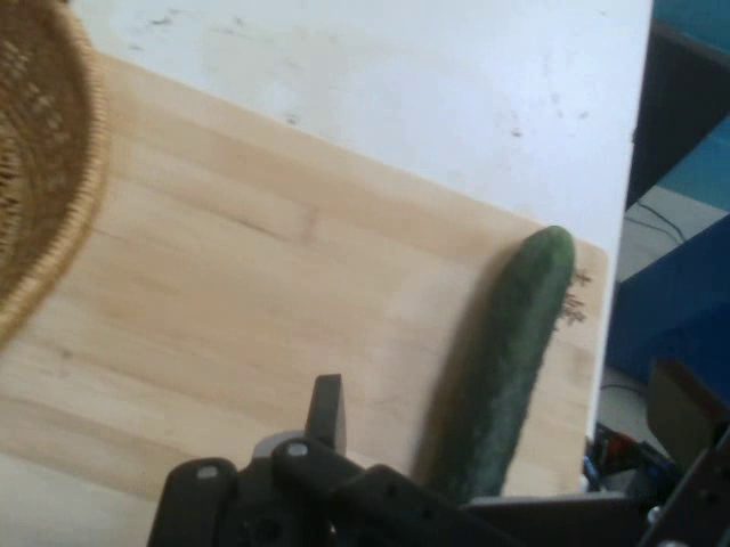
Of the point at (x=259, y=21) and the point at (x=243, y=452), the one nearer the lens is the point at (x=243, y=452).
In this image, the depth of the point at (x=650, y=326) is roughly 38.3 inches.
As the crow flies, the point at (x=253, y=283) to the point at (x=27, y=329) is 4.2 inches.
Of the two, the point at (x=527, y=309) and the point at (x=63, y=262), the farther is the point at (x=527, y=309).
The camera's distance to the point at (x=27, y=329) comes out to 12.6 inches.
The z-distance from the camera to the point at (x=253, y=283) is 14.1 inches.
